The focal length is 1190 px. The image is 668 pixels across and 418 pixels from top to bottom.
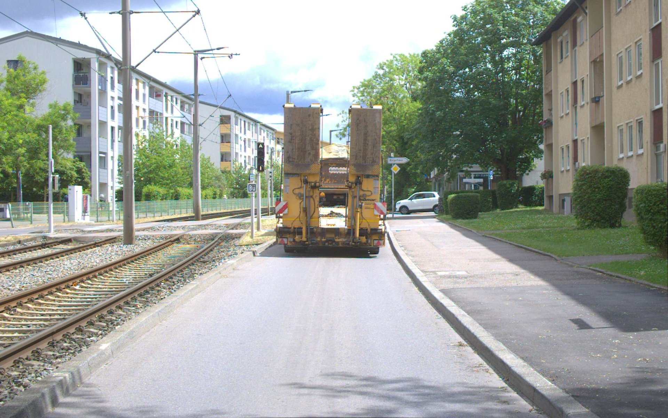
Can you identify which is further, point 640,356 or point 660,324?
point 660,324

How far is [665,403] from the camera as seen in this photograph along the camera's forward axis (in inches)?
307

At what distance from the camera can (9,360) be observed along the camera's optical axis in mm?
10620

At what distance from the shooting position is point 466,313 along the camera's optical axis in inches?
540

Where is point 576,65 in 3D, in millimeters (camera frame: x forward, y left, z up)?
(59041, -12106, 6846)

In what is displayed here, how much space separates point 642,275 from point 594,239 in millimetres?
11418

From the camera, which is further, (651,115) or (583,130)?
(583,130)

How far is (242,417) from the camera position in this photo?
7897 millimetres

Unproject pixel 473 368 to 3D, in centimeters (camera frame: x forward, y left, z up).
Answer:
(1027, -122, -140)

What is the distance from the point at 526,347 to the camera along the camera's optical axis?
10761mm

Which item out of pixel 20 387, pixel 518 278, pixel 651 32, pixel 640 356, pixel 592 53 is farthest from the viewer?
pixel 592 53

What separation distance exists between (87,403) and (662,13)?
35023 mm

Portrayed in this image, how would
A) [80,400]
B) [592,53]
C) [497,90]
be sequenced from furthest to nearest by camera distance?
[497,90], [592,53], [80,400]

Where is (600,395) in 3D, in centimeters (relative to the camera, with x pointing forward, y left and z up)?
(814, -183, -129)

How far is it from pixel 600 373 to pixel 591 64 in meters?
47.0

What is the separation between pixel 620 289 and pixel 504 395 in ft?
25.2

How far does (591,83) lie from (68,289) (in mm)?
39438

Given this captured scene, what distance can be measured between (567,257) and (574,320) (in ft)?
36.0

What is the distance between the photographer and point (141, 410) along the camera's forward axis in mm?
8060

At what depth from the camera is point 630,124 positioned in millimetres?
45456

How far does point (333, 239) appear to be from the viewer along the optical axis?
89.3ft

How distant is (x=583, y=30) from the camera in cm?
5729

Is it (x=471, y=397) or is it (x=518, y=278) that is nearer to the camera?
(x=471, y=397)
